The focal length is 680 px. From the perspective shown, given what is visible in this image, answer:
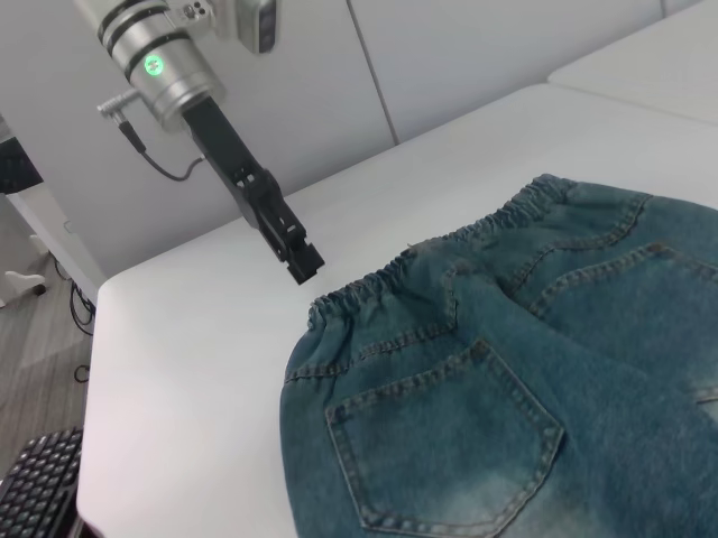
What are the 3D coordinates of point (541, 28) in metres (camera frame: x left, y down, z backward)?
(-0.223, -0.309, -0.873)

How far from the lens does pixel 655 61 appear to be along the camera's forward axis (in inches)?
31.50

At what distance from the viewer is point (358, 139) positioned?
86.3cm

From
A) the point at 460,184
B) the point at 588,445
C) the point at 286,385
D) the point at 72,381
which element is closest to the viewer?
the point at 588,445

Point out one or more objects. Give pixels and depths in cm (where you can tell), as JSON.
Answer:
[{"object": "waist", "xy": [370, 289], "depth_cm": 54.6}, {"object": "keyboard", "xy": [39, 482]}]

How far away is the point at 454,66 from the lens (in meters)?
0.86

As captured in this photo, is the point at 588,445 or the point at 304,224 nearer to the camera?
the point at 588,445

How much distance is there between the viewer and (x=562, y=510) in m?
0.33

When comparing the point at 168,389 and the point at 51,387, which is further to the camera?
the point at 51,387

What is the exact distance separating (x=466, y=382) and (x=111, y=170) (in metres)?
0.54

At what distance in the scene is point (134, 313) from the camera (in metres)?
0.71

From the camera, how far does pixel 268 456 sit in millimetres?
438

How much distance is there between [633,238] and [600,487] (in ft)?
0.74

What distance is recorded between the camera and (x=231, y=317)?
0.62 m

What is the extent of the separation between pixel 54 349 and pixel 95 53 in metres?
1.82

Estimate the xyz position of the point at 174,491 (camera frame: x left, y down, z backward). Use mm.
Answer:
(124, 142, -441)

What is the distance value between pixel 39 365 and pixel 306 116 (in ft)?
5.90

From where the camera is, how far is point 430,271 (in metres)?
0.52
